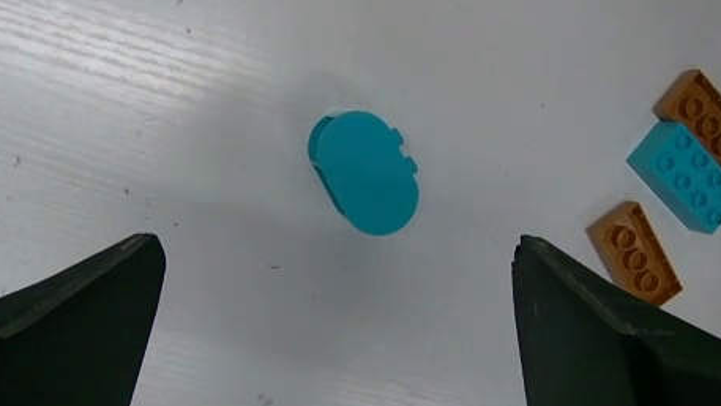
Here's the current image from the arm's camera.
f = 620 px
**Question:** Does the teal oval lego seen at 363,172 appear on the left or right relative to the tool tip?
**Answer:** right

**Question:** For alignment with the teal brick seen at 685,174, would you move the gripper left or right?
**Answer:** right

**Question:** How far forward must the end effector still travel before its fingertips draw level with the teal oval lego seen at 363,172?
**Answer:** 11 cm

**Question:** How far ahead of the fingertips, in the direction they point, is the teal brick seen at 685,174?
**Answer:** 14 cm

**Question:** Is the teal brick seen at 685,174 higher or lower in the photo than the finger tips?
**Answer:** higher

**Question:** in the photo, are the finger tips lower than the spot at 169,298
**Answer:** no

